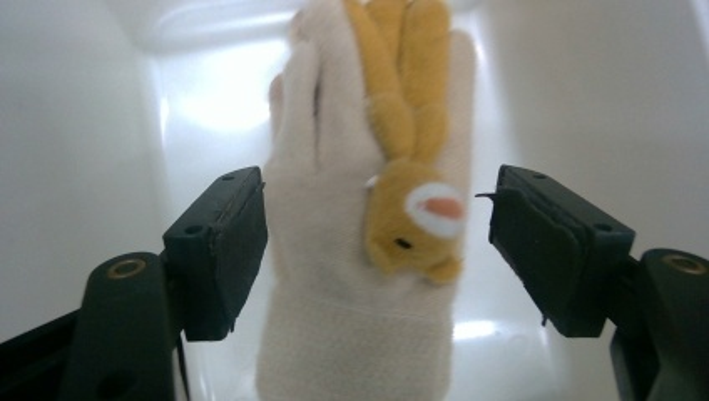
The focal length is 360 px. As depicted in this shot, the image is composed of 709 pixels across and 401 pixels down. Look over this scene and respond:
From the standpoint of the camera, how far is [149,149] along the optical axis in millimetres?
180

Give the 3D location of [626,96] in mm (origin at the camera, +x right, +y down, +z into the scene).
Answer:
(153, -59, 203)

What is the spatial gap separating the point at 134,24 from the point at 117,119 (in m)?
0.051

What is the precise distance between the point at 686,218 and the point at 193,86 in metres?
0.275

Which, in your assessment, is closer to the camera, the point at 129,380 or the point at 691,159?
the point at 129,380

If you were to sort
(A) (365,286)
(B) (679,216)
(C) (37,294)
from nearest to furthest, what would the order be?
(A) (365,286) → (C) (37,294) → (B) (679,216)

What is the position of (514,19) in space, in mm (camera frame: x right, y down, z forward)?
(90, -103, 204)

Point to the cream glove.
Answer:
(351, 283)

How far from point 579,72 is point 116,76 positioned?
24.6 centimetres

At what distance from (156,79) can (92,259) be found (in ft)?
0.309

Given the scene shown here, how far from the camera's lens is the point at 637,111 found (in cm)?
20.3

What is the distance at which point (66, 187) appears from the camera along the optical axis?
0.170 meters

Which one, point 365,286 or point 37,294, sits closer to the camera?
point 365,286

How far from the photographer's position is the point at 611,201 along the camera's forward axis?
0.196 meters

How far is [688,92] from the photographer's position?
20.6cm

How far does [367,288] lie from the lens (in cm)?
11.3

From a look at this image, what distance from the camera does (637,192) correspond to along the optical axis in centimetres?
19.8

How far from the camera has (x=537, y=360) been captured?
0.189m
